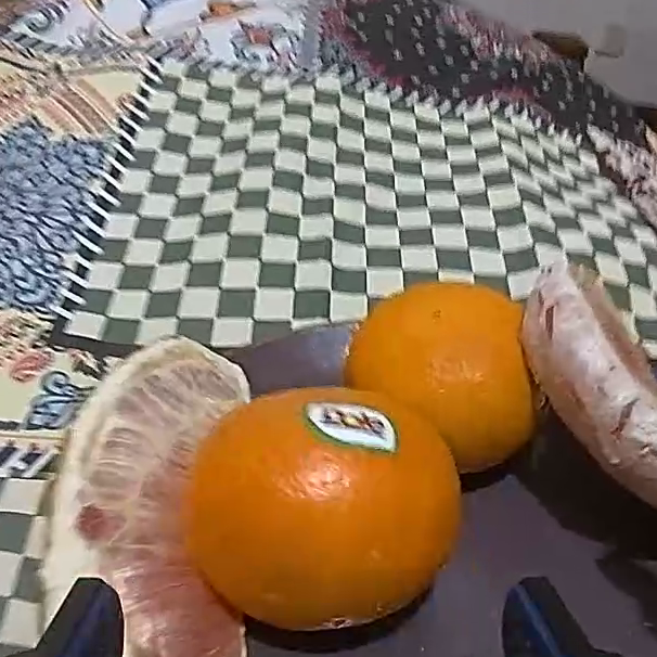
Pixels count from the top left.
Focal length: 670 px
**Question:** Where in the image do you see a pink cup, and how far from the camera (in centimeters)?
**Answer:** I can't find the pink cup in this picture.

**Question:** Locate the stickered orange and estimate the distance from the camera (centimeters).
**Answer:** (323, 520), 13.8cm

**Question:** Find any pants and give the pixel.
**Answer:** I can't spot any pants.

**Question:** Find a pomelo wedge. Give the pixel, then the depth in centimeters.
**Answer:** (142, 520), 16.7cm

